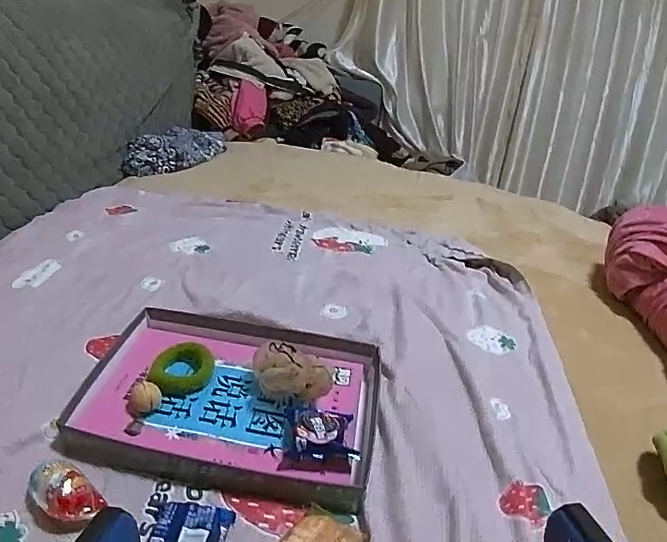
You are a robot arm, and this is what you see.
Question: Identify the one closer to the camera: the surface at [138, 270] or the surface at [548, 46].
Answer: The surface at [138, 270]

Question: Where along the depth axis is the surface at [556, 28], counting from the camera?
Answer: 7.6 ft

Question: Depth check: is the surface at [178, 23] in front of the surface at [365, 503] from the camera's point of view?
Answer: No

